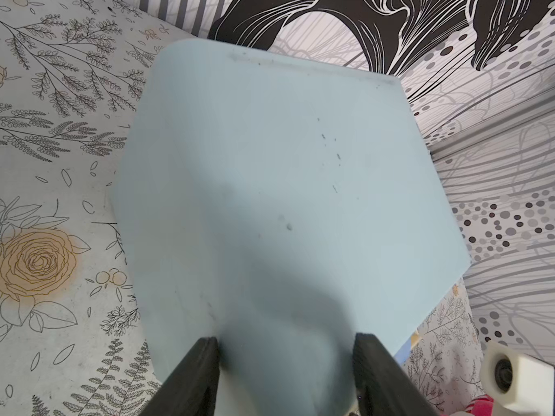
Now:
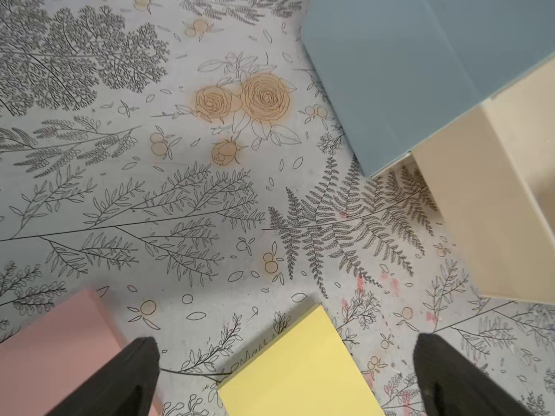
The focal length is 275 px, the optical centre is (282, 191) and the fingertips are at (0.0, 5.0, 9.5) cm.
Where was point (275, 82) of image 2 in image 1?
[59, 241]
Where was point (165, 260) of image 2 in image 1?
out of view
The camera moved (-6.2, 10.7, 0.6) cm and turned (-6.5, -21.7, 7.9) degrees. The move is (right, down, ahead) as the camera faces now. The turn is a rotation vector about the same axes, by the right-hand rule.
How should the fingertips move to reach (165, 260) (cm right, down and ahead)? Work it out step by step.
Same point in image 1: out of view, so can't triangulate
Estimated depth ≈ 17.4 cm
Right of the camera ≈ -7.4 cm
Down from the camera ≈ 4.1 cm
From the fingertips = (right, down, depth) - fingertips = (-7.4, 4.1, 17.4) - (0.0, 5.0, 9.5) = (-7.4, -0.9, 7.9) cm
Between the fingers? no
